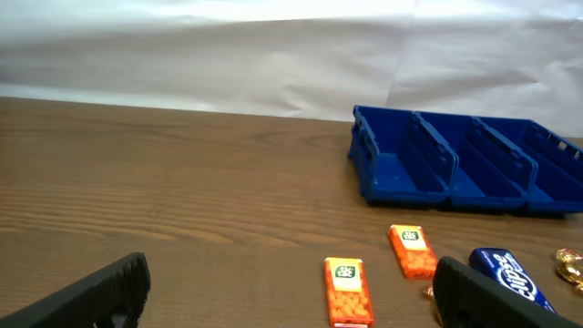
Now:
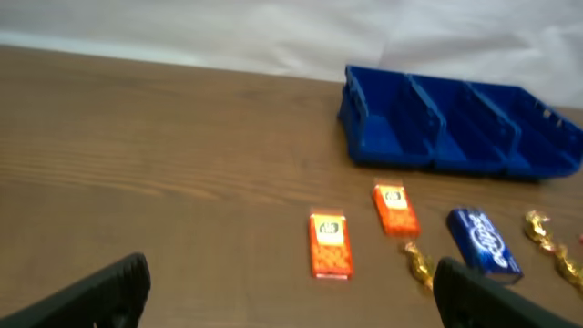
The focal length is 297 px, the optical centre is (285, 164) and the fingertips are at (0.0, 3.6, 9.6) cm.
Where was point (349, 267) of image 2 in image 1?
[368, 314]
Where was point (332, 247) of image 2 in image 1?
[350, 292]
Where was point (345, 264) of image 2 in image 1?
[364, 311]
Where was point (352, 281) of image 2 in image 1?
out of view
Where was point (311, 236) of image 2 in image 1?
[326, 281]
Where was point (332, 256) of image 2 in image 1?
[351, 302]
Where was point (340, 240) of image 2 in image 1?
[357, 285]
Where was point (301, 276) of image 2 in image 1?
[319, 325]
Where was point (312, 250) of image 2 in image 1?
[329, 296]
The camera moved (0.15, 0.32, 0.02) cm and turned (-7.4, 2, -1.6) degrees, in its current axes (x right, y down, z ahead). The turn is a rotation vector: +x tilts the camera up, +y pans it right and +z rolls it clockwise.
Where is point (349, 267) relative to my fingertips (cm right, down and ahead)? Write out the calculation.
Match in image 1: (368, 314)
Lens distortion: small
Corrected for the turn = (368, 314) rotated by (7.4, -2, 1.6) degrees = (349, 269)
Parallax in y = 269 - 267 = 2 px, too small to triangulate
Depth by eye ≈ 27.0 cm
Right of the camera = (x - centre x) * depth / focal length = (349 - 285) * 27.0 / 297 = 5.8 cm
Down from the camera = (y - centre y) * depth / focal length = (267 - 164) * 27.0 / 297 = 9.4 cm
Offset = (right, down, depth) - fingertips = (5.8, 9.4, 27.0) - (0.0, 3.6, 9.6) = (5.8, 5.8, 17.4) cm
Is that point where the fingertips would close? no
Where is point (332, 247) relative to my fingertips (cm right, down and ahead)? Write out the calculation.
Match in image 1: (350, 292)
Lens distortion: small
Corrected for the turn = (350, 292) rotated by (7.4, -2, 1.6) degrees = (334, 250)
Parallax in y = 250 - 247 = 3 px, too small to triangulate
Depth by eye ≈ 28.1 cm
Right of the camera ≈ 4.6 cm
Down from the camera ≈ 7.8 cm
Offset = (right, down, depth) - fingertips = (4.6, 7.8, 28.1) - (0.0, 3.6, 9.6) = (4.6, 4.2, 18.5) cm
Is that point where the fingertips would close? no
